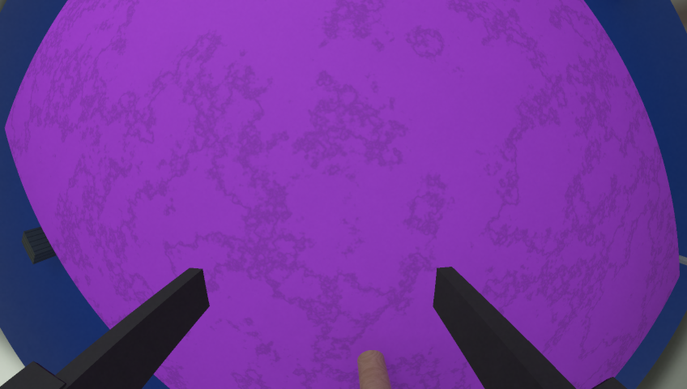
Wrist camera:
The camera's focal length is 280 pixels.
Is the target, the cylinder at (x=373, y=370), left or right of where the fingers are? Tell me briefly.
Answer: I'm going with right.
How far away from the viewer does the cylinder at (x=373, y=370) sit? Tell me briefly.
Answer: Estimated at 20.1 cm.
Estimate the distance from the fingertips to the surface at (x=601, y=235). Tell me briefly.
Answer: The surface at (x=601, y=235) is 34.0 cm away.
